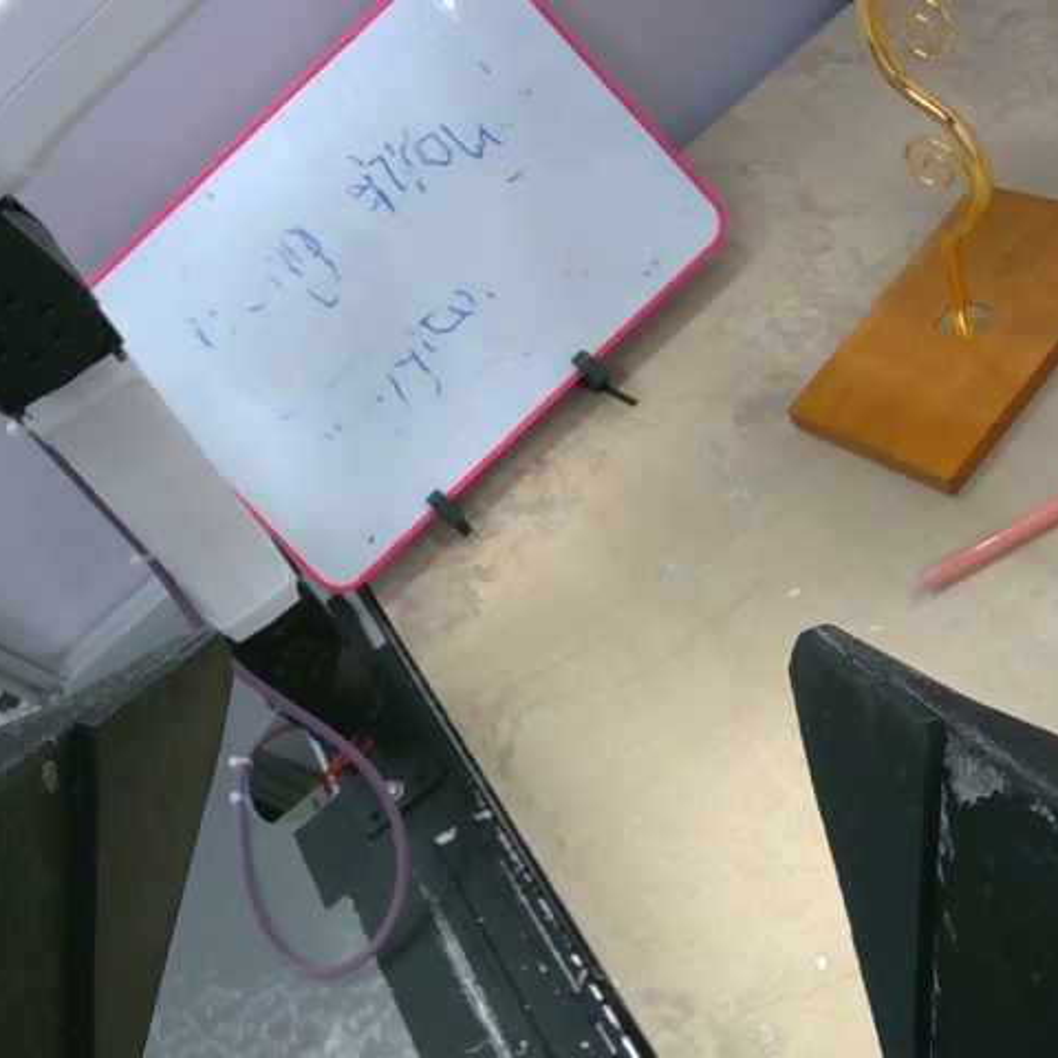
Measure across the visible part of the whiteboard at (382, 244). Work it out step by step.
True span ~ 29.1 cm
Edge pixels: (263, 119), (540, 409)
Span in pixels = sqrt((540 - 263)**2 + (409 - 119)**2) = 401 px
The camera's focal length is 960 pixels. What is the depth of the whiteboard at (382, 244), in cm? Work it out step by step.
Depth = focal length * true span / span in pixels = 960 * 29.1 / 401 = 69.7 cm
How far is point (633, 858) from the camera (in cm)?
55.2
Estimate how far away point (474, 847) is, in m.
0.599
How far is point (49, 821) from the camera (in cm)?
9.3
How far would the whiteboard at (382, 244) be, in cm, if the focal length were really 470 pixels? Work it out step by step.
Depth = focal length * true span / span in pixels = 470 * 29.1 / 401 = 34.1 cm
